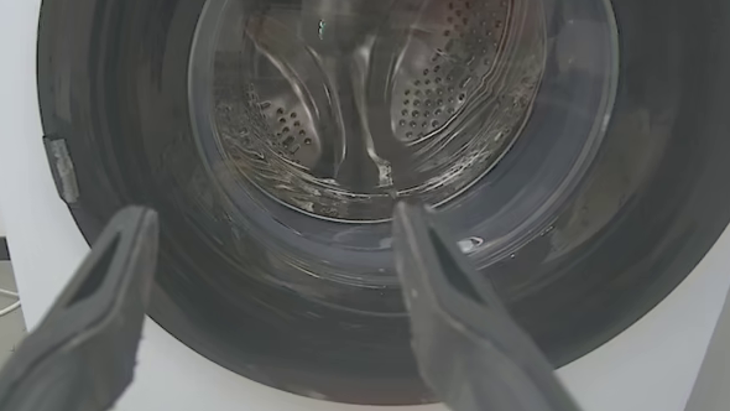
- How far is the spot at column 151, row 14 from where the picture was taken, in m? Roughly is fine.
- about 0.39 m
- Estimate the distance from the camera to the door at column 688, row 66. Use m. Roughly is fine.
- about 0.43 m
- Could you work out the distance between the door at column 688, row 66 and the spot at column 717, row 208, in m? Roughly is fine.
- about 0.11 m
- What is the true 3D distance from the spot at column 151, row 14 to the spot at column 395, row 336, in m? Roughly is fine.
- about 0.31 m
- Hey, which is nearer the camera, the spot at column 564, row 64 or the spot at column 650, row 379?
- the spot at column 564, row 64
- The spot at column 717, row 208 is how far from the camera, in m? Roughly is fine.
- about 0.46 m
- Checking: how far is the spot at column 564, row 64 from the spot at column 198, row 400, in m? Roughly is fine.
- about 0.43 m
